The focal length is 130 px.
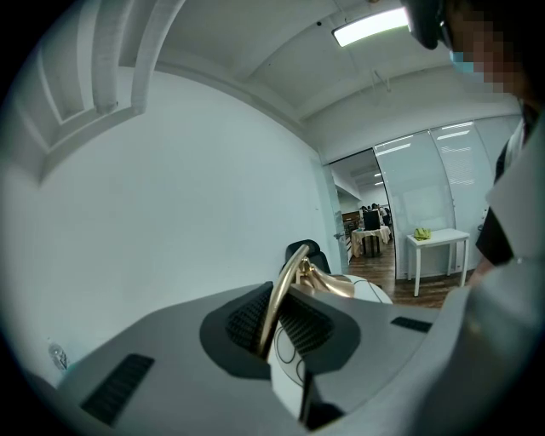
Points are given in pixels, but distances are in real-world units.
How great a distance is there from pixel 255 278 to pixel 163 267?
1.677 feet

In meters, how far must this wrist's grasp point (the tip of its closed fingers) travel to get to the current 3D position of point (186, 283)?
0.61

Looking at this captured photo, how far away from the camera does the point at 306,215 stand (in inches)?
51.60

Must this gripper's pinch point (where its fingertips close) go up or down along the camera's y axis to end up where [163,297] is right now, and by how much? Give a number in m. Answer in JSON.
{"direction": "down", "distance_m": 0.288}

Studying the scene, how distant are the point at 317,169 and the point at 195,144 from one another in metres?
1.58

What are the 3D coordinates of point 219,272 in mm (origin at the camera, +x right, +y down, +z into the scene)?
(-280, 281, 615)

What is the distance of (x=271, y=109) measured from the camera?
1.44m

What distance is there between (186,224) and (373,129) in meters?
2.73

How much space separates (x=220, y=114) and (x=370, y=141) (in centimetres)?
220.0

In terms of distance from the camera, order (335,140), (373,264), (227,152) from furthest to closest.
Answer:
(373,264), (335,140), (227,152)

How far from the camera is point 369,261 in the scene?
2.52m

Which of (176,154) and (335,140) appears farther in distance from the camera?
(335,140)

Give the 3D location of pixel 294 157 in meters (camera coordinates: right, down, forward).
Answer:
(0.234, -0.677, 1.326)

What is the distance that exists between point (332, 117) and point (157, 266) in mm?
2944

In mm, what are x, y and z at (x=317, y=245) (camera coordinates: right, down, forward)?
(378, 234, 1054)

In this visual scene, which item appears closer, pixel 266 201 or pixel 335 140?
pixel 266 201

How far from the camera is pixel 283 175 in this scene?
44.36 inches

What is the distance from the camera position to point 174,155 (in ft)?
1.71

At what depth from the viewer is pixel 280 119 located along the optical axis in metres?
1.59

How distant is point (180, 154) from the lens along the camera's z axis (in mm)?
542

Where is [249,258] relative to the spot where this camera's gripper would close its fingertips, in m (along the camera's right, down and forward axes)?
(-0.154, 0.192, 0.647)

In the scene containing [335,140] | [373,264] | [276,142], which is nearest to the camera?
[276,142]

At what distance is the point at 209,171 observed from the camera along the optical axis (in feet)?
2.16

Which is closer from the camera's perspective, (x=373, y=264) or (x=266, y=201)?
(x=266, y=201)

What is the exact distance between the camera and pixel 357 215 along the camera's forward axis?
428.8 cm

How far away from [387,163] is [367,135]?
0.57 meters

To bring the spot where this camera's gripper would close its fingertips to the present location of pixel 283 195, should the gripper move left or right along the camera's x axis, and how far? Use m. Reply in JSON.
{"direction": "right", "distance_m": 0.087}
